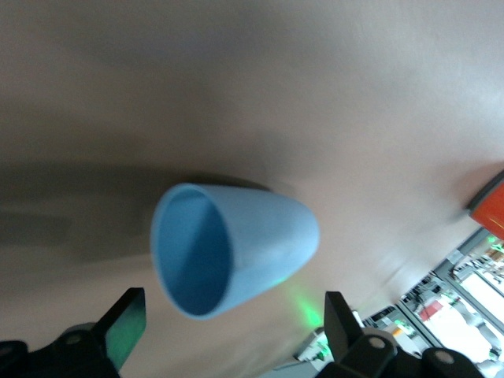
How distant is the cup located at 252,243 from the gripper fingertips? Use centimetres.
Approximately 3.6 centimetres.

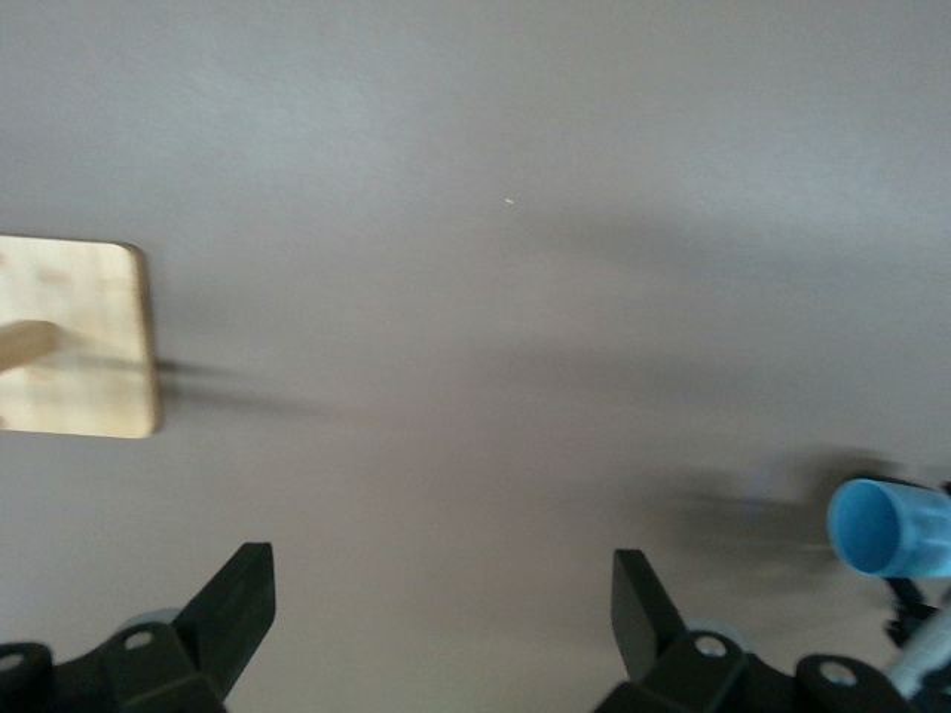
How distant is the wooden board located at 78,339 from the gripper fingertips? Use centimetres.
Approximately 42.4 centimetres.

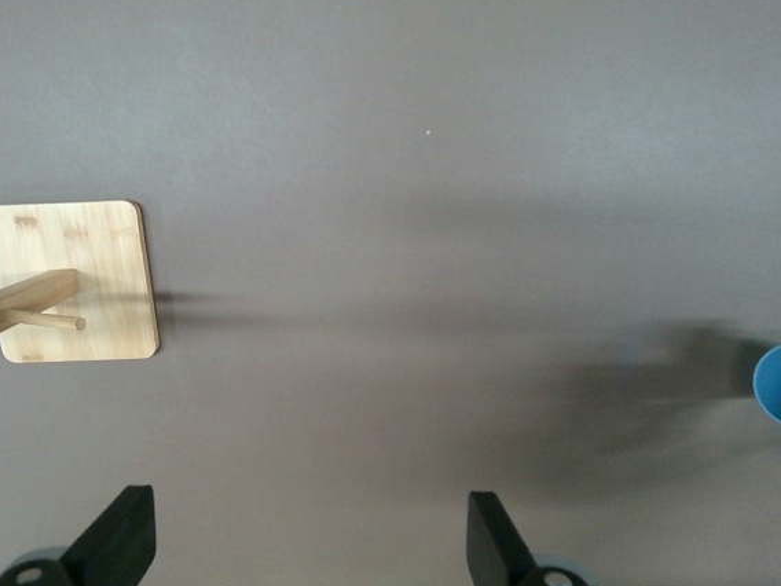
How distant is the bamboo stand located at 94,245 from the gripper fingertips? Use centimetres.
Approximately 44.2 centimetres.

